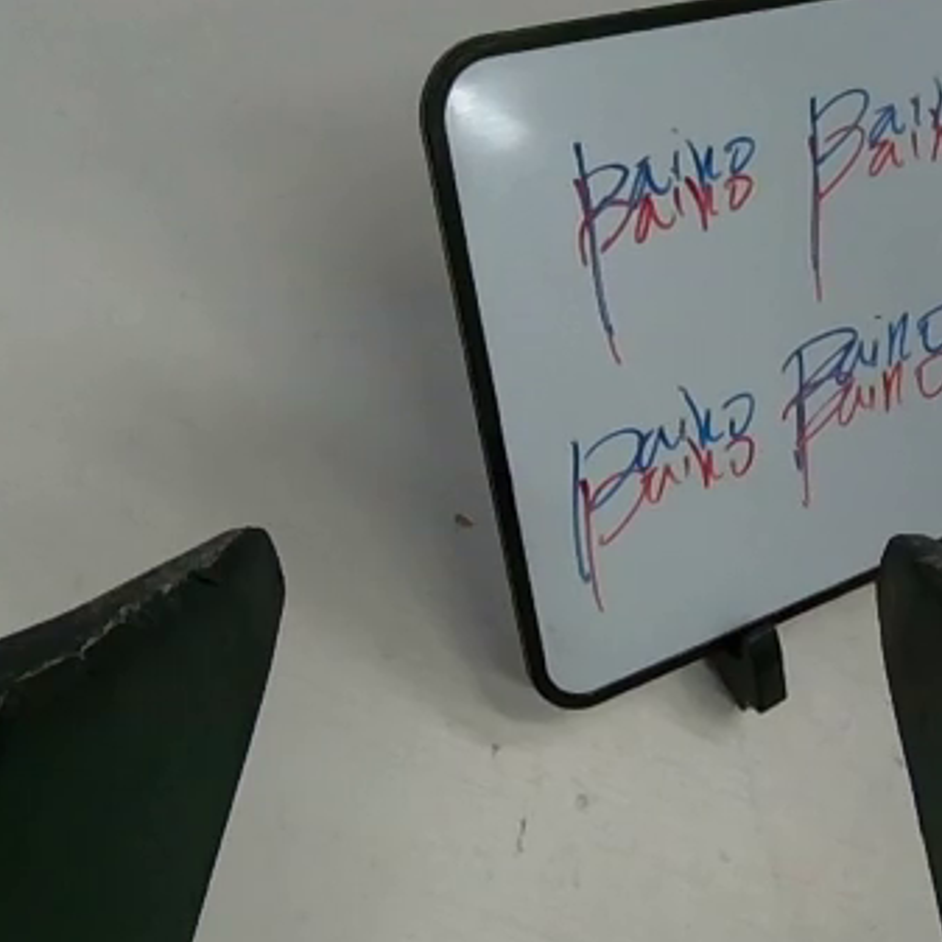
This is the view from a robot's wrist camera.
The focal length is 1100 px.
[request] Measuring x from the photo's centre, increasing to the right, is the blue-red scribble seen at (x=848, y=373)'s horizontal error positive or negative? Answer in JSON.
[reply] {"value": "positive"}
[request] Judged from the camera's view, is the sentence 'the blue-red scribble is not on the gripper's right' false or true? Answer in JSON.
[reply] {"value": "false"}
